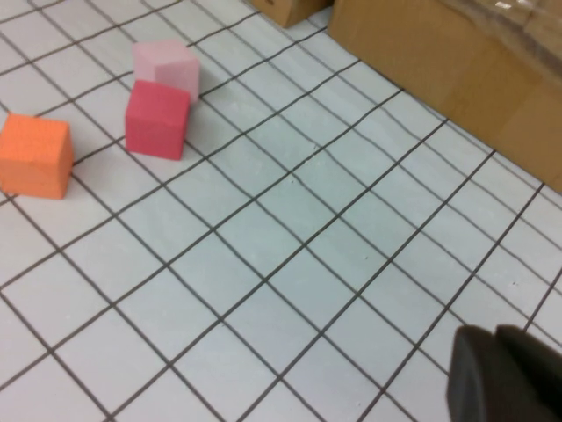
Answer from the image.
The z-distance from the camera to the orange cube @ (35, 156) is 30.4 cm.
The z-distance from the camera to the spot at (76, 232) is 32.2 cm.
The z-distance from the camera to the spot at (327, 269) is 35.3 cm.
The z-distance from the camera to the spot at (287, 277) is 34.1 cm.
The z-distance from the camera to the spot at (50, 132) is 31.6 cm.
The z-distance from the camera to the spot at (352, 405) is 30.5 cm.
